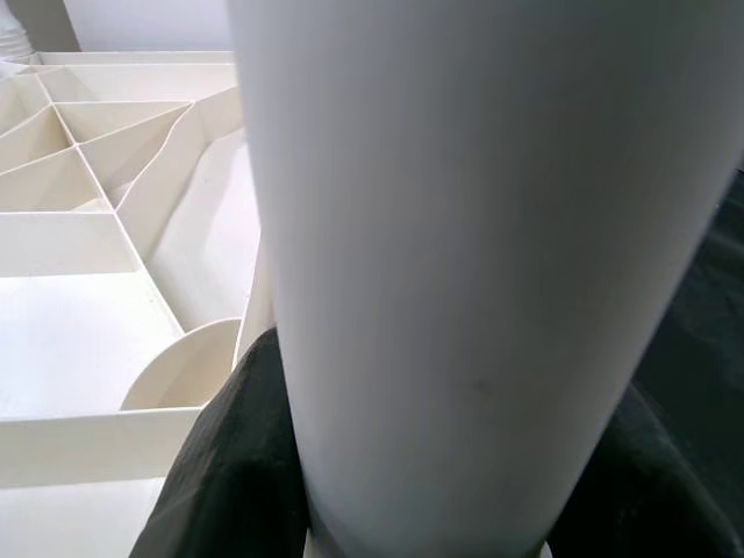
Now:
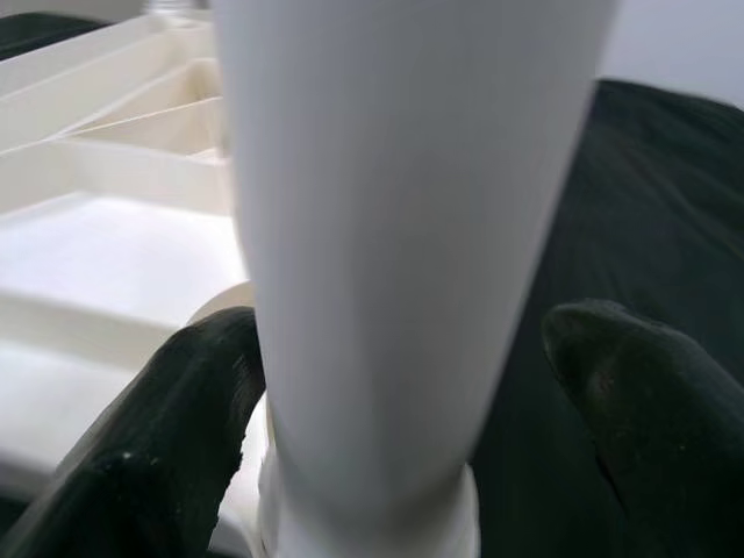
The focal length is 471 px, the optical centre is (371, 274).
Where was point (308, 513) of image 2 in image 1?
out of view
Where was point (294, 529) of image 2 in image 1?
out of view
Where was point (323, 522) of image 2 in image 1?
out of view
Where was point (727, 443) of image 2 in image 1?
on the gripper
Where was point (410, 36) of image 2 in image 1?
out of view
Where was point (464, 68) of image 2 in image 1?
out of view
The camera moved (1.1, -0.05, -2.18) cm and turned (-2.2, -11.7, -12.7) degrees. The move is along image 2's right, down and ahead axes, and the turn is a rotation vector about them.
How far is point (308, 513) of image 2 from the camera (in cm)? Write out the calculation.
Same point in image 1: out of view, so can't triangulate
Depth ≈ 8.3 cm
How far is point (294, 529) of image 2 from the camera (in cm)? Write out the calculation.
Same point in image 1: out of view, so can't triangulate
Depth ≈ 8.4 cm
